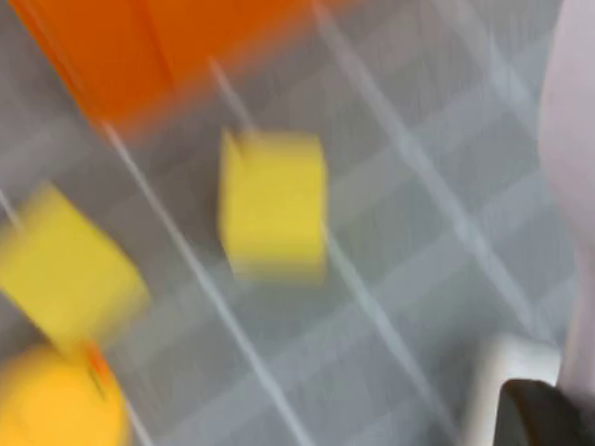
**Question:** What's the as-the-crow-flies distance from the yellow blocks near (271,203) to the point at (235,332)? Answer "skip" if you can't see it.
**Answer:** About 5.6 centimeters

